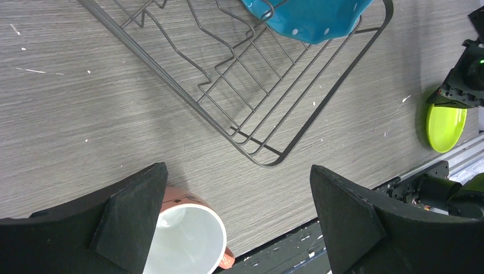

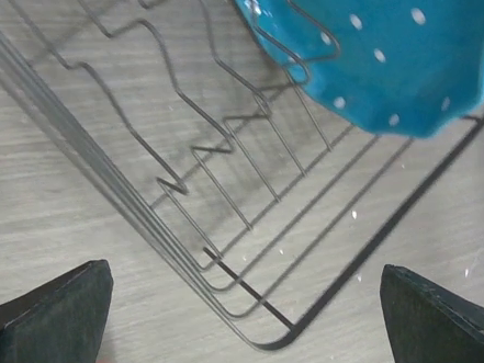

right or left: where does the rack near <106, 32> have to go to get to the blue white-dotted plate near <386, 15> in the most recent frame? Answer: right
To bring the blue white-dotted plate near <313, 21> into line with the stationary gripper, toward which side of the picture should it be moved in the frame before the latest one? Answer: left
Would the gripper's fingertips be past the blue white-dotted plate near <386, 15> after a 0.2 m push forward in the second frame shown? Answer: yes
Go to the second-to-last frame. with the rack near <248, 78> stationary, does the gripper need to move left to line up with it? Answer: no
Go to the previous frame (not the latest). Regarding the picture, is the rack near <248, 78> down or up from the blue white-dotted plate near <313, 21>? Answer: down
